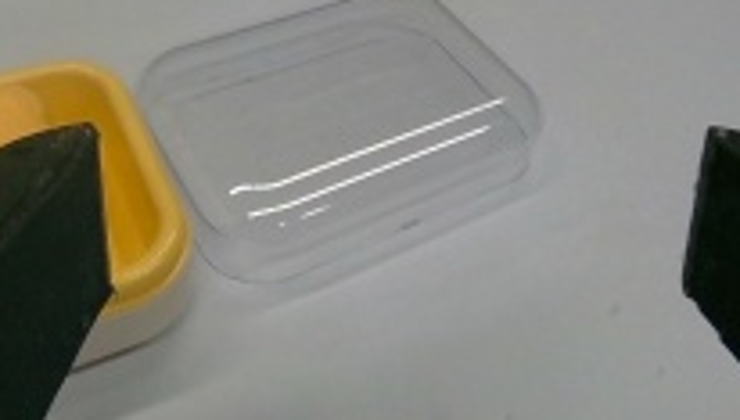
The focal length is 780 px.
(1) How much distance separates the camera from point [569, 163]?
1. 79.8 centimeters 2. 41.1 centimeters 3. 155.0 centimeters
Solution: 2. 41.1 centimeters
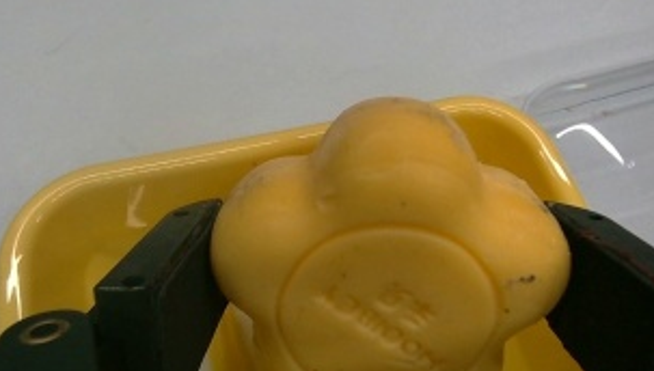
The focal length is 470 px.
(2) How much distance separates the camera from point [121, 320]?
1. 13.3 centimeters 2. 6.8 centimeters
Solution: 2. 6.8 centimeters
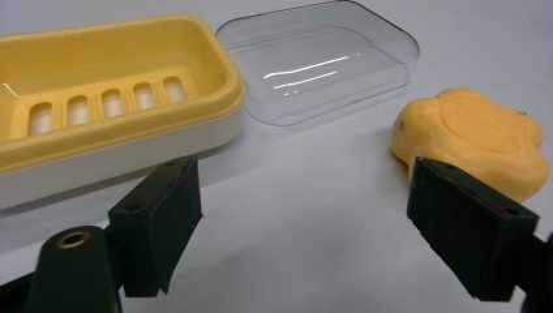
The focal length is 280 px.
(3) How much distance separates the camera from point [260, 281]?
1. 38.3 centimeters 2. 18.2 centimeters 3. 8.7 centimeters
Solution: 2. 18.2 centimeters
